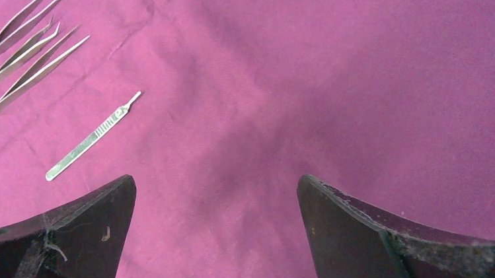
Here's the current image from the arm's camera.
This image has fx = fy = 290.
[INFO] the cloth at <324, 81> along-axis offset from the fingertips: 11.3 centimetres
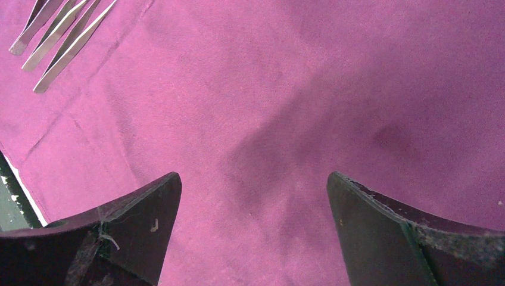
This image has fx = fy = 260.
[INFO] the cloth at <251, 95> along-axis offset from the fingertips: 7.1 centimetres
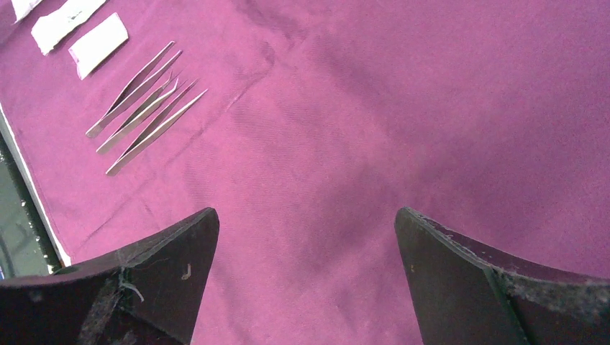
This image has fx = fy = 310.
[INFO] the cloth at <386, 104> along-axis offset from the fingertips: 11.6 centimetres
